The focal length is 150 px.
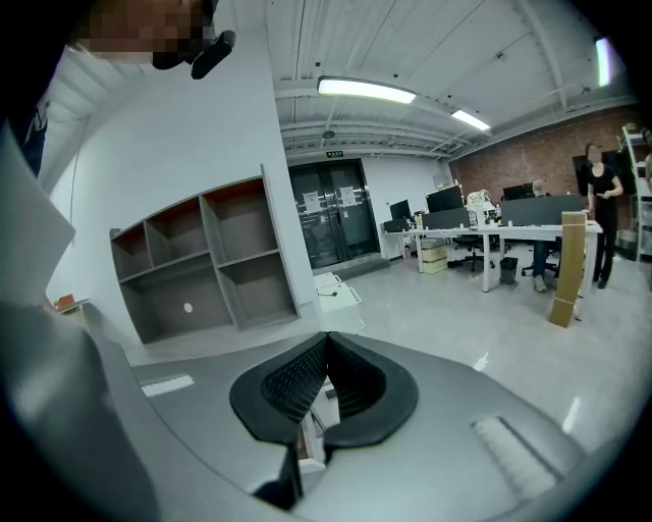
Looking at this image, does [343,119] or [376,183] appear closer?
[343,119]

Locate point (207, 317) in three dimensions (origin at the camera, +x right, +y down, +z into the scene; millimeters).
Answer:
(-577, 288, 596)

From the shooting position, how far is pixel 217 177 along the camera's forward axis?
55.1 centimetres

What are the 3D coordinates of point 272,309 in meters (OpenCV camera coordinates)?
(-0.253, 0.237, 0.657)

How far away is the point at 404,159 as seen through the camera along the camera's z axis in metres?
3.537

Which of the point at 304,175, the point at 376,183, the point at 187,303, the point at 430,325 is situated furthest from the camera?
the point at 376,183

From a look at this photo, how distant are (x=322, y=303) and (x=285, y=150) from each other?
3011 millimetres

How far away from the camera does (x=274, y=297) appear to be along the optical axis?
0.654m

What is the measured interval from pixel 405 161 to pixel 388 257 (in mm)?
2693

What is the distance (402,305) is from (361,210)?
97.35 inches

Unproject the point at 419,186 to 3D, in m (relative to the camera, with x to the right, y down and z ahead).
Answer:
(2.528, -1.982, 3.696)

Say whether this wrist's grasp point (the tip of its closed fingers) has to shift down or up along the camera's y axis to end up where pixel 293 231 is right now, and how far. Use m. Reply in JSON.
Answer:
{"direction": "up", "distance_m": 0.163}

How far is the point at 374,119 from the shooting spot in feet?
7.010

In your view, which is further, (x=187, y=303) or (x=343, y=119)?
(x=343, y=119)

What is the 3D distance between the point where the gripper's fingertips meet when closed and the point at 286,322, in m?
0.508

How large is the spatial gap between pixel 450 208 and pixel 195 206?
99.91 inches

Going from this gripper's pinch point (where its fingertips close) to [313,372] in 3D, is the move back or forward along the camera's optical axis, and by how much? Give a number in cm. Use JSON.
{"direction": "back", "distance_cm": 2.1}

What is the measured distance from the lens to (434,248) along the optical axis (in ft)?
7.579

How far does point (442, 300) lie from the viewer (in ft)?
5.148

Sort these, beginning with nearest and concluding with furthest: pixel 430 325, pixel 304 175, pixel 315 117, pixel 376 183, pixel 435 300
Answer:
1. pixel 430 325
2. pixel 435 300
3. pixel 315 117
4. pixel 304 175
5. pixel 376 183

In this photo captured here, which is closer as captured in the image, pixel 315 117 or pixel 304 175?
pixel 315 117

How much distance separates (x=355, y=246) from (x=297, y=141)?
98.99 inches

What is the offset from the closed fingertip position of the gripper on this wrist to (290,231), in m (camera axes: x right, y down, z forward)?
(-0.155, -0.163, 0.542)

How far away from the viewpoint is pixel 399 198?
362.0 centimetres

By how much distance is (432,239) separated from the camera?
2362mm

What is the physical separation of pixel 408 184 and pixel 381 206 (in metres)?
1.098

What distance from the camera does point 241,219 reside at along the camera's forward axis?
1.963 ft
